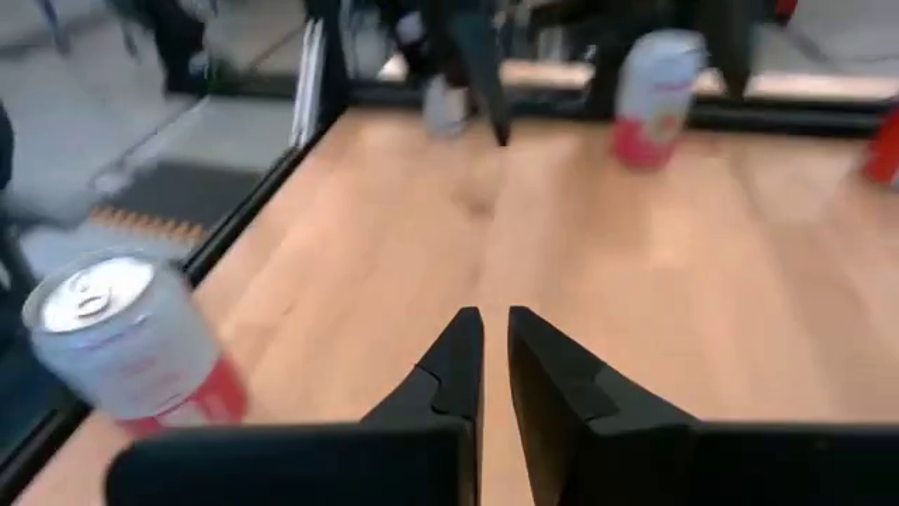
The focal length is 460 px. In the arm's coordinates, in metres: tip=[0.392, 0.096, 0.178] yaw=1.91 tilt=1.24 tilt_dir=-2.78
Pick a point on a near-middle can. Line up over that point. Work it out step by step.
Near-middle can: at (125, 345)
Where the gripper would land: below the picture
Gap right in the picture ≈ -0.162 m
Gap up in the picture ≈ 0.059 m
Picture right, in the arm's axes = (cos(yaw), sin(yaw)) = (cos(1.91), sin(1.91)) = (-0.333, 0.943)
Picture up, in the arm's axes = (-sin(yaw), cos(yaw)) = (-0.943, -0.333)
Move = gap right × picture right + gap up × picture up = -0.162 × (-0.333, 0.943) + 0.059 × (-0.943, -0.333) = (-0.002, -0.172) m
New position = tip + move = (0.392, 0.096) + (-0.002, -0.172) = (0.390, -0.076) m
Distance to move = √((-0.002)² + (-0.172)²) = 0.172 m
Lined up to begin with (within 0.02 m)? 0.172 ≥ 0.02, so no
